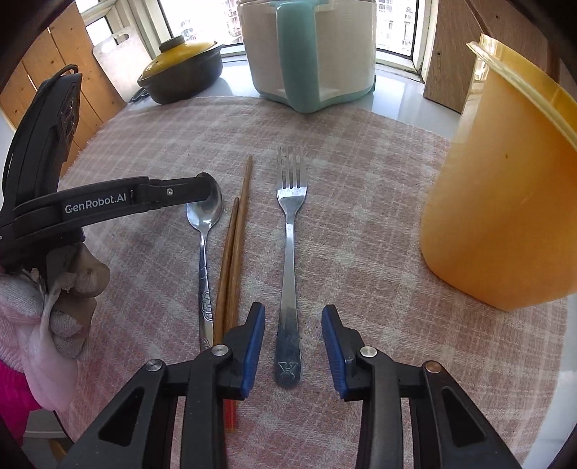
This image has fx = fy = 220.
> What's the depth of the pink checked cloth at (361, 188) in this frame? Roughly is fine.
17 cm
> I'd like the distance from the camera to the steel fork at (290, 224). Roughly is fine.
16 cm
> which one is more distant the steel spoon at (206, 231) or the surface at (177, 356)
the steel spoon at (206, 231)
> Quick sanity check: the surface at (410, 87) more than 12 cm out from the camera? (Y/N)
Y
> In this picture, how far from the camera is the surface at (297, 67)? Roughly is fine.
14 cm
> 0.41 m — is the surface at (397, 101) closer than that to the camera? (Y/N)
Y
